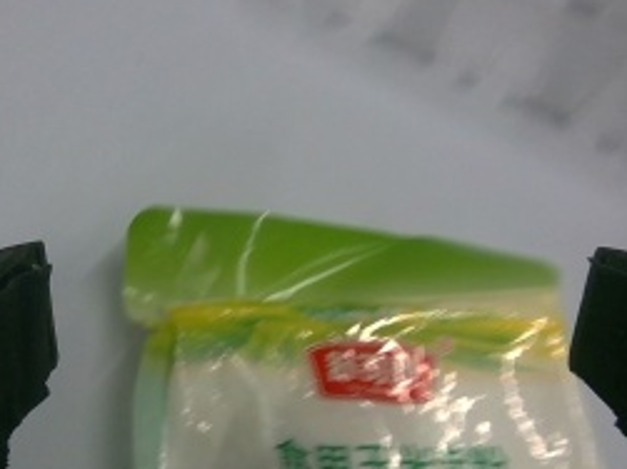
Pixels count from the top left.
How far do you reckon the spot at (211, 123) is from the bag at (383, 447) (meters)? Around 0.155 meters.
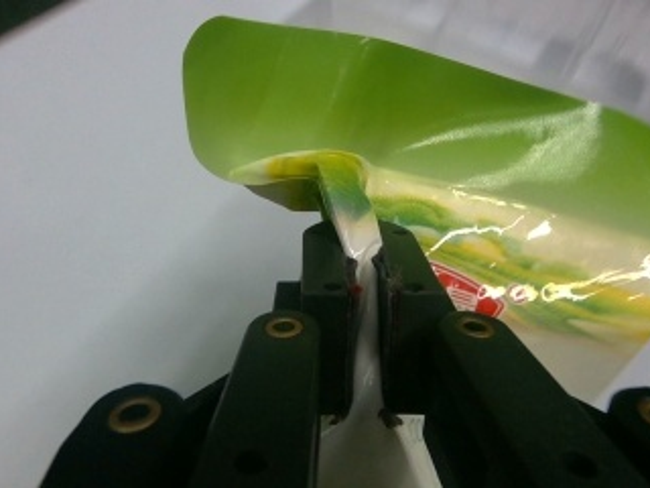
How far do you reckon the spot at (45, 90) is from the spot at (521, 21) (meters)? Around 0.361 meters.
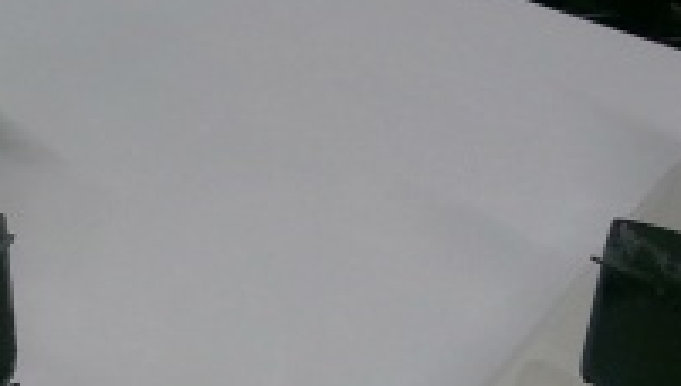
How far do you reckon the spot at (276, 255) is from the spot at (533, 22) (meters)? Around 0.302 meters.
